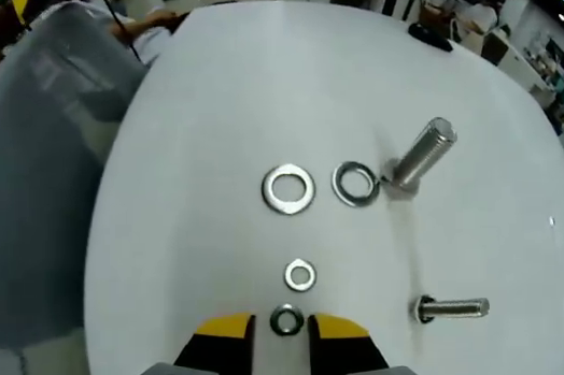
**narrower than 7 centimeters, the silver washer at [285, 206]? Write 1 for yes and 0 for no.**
1

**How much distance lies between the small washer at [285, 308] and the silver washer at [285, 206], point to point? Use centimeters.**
about 6.3 centimeters

